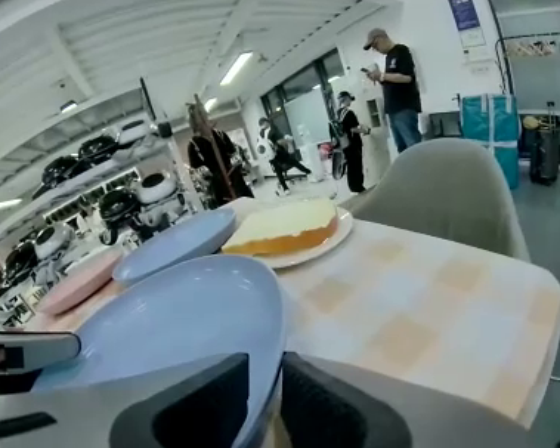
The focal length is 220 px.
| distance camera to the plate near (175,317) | 177mm. |
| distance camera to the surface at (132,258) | 387mm. |
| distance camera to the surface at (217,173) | 1819mm. |
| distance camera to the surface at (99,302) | 309mm. |
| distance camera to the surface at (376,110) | 2926mm. |
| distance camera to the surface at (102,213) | 1299mm. |
